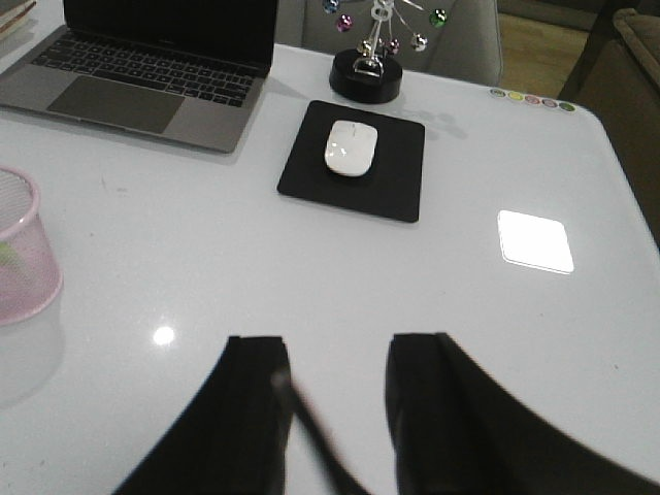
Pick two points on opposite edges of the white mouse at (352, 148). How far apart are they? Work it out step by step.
Physical span ≈ 5.8 cm
Edge pixels: (326, 143), (373, 153)
Span in the image = √((373 - 326)² + (153 - 143)²) = 48 px
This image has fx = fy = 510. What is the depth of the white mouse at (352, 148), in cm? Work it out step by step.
Depth = focal length × physical span / span in the image = 510 × 5.8 / 48 = 61.6 cm
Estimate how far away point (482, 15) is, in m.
0.840
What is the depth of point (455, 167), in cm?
65.1
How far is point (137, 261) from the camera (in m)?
0.475
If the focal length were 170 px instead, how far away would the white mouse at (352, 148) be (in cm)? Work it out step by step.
Depth = focal length × physical span / span in the image = 170 × 5.8 / 48 = 20.5 cm
